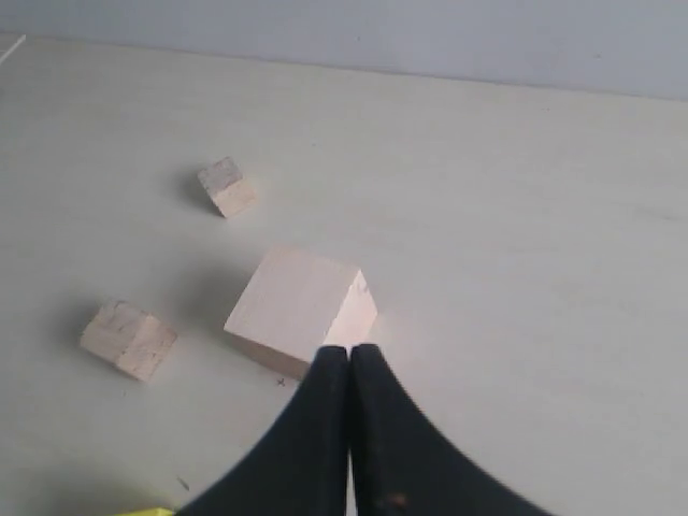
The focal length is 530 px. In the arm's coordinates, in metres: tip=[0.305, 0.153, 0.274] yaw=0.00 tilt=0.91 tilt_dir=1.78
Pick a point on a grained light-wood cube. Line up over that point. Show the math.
Grained light-wood cube: at (125, 335)
Spot straight below the gripper: (440, 495)
Gap right in the image ≈ -0.248 m
Gap up in the image ≈ 0.118 m
Image right, in the arm's axes = (cos(yaw), sin(yaw)) = (cos(0.00), sin(0.00)) = (1.000, 0.000)
Image up, in the arm's axes = (-sin(yaw), cos(yaw)) = (0.000, 1.000)
Move = gap right · image right + gap up · image up = -0.248 · (1.000, 0.000) + 0.118 · (0.000, 1.000) = (-0.248, 0.118) m
Goal = tip + move = (0.305, 0.153) + (-0.248, 0.118) = (0.057, 0.271) m
Length of the move = √((-0.248)² + 0.118²) = 0.275 m
Lined up already (within 0.02 m)? 0.275 ≥ 0.02, so no
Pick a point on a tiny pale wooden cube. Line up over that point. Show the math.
Tiny pale wooden cube: at (223, 182)
Spot straight below the gripper: (440, 495)
Gap right in the image ≈ -0.193 m
Gap up in the image ≈ 0.284 m
Image right, in the arm's axes = (cos(yaw), sin(yaw)) = (cos(0.00), sin(0.00)) = (1.000, 0.000)
Image up, in the arm's axes = (-sin(yaw), cos(yaw)) = (0.000, 1.000)
Move = gap right · image right + gap up · image up = -0.193 · (1.000, 0.000) + 0.284 · (0.000, 1.000) = (-0.193, 0.284) m
Goal = tip + move = (0.305, 0.153) + (-0.193, 0.284) = (0.112, 0.437) m
Length of the move = √((-0.193)² + 0.284²) = 0.343 m
Lined up already (within 0.02 m)? 0.343 ≥ 0.02, so no
